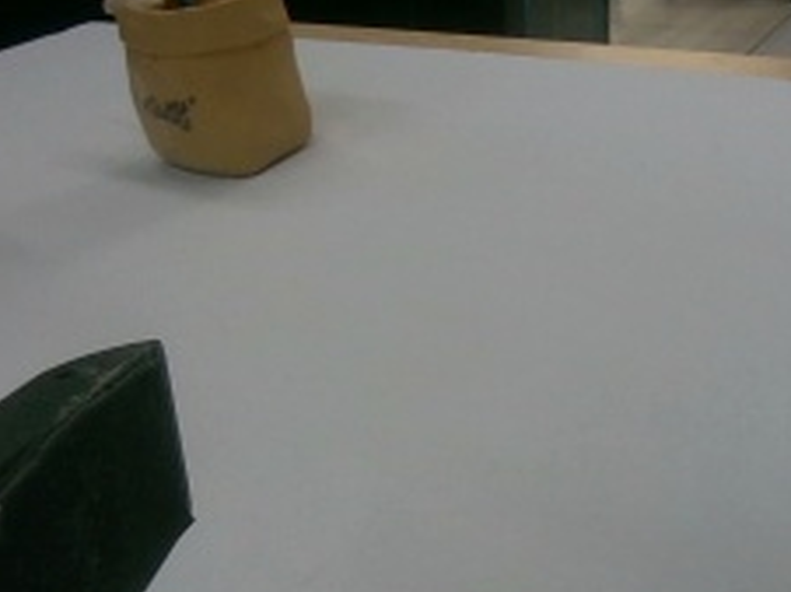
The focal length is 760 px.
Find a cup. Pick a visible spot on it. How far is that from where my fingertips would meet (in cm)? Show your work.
Where the fingertips would meet: pixel (567, 429), depth ≈ 11.2 cm
Cup: pixel (211, 50), depth ≈ 33.1 cm
Ahead = object depth − fingertip depth = 33.1 − 11.2 = 21.9 cm
Right of the fingertips ≈ -13.8 cm
Down from the fingertips ≈ -15.2 cm
Total distance = √(ahead² + right² + down²) = √(21.9² + (-13.8)² + (-15.2)²) = 30.0 cm
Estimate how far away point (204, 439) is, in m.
0.223
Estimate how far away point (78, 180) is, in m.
0.387
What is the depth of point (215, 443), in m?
0.221
